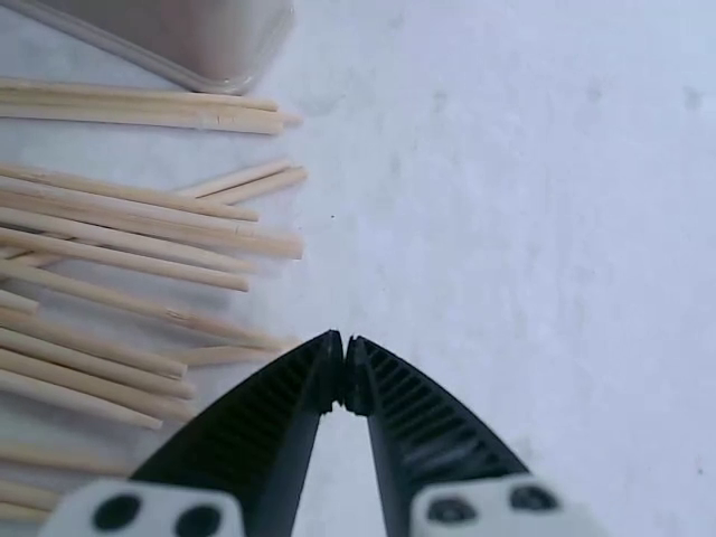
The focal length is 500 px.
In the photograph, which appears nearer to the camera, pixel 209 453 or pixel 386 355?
pixel 209 453

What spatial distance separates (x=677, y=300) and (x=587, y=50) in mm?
150

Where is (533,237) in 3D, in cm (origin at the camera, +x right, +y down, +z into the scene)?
(7.5, -1.4, 23.2)

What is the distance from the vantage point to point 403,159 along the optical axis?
22.9cm

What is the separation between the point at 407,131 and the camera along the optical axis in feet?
0.773

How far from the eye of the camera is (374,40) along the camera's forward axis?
0.822ft

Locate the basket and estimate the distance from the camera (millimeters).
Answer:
[179, 34], 187 millimeters

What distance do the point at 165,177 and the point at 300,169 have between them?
2.07 inches

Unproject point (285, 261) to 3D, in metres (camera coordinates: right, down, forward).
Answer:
(-0.033, -0.003, 0.197)

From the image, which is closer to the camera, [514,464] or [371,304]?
[514,464]

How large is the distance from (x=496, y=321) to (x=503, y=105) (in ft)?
0.380

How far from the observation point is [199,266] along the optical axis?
184 mm

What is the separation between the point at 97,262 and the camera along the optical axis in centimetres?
17.2

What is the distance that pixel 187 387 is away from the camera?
170 millimetres

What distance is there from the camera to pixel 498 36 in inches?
10.85

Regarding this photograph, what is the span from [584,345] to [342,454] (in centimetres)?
11.5

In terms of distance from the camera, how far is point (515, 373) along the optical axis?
0.206 m

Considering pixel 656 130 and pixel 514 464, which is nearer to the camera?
pixel 514 464
